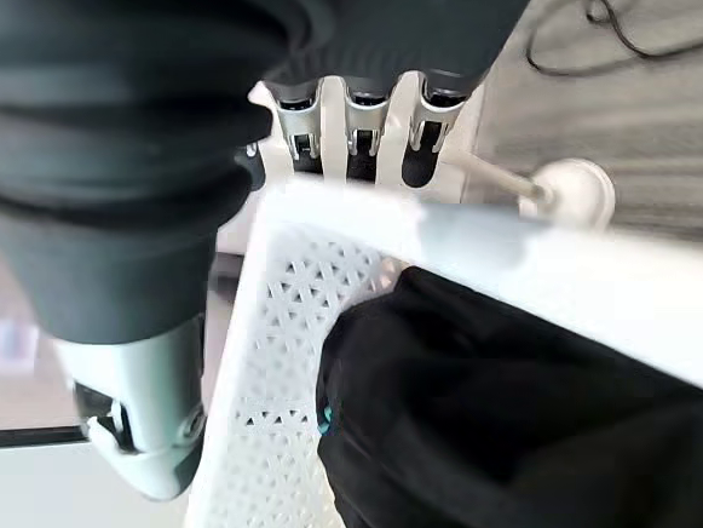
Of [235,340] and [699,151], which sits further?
[699,151]

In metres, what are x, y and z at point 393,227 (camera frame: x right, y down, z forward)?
(0.013, -0.012, 0.125)

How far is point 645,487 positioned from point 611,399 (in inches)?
0.91

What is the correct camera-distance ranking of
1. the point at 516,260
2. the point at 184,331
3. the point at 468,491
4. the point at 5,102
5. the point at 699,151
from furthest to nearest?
the point at 699,151 → the point at 468,491 → the point at 516,260 → the point at 184,331 → the point at 5,102

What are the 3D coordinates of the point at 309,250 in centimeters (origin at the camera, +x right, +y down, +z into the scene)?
(-2.0, -0.7, 18.1)

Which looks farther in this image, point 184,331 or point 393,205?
point 393,205

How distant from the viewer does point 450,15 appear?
0.075 metres

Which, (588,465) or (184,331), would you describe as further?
(588,465)

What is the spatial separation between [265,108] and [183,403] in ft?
0.187

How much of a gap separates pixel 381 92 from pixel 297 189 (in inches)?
2.06

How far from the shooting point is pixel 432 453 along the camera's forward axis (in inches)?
4.87

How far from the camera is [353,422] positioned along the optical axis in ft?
0.495

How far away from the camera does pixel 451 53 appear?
0.089 m

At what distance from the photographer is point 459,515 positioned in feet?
0.382

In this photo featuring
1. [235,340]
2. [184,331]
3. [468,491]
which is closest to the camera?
[184,331]

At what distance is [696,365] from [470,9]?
0.076m

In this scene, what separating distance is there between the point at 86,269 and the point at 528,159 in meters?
0.726

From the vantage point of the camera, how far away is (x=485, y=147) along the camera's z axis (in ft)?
2.421

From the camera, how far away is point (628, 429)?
0.354 ft

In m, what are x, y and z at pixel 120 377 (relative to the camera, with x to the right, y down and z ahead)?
(-0.038, 0.019, 0.061)

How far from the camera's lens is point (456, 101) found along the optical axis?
0.125m

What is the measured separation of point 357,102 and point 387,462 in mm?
128

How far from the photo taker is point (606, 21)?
1.921ft
